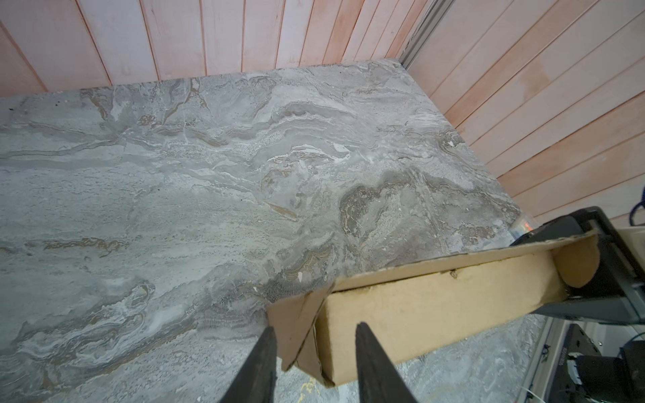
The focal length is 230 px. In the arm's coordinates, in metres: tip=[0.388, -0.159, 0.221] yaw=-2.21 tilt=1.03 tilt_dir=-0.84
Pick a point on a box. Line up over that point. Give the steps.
Box: at (424, 304)
Spot straight below the gripper: (256, 346)
Gap right in the image ≈ 0.098 m
Gap up in the image ≈ 0.022 m
Image right, in the arm's axes = (cos(yaw), sin(yaw)) = (cos(-2.21), sin(-2.21)) = (-0.597, -0.803)
Image up, in the arm's axes = (-sin(yaw), cos(yaw)) = (0.803, -0.597)
Move = gap right · image right + gap up · image up = 0.098 · (-0.597, -0.803) + 0.022 · (0.803, -0.597) = (-0.041, -0.092) m
New position = tip + move = (0.388, -0.159) + (-0.041, -0.092) = (0.347, -0.251) m
Distance to move = √((-0.041)² + (-0.092)²) = 0.101 m
Already lined up (within 0.02 m)? 0.101 ≥ 0.02, so no
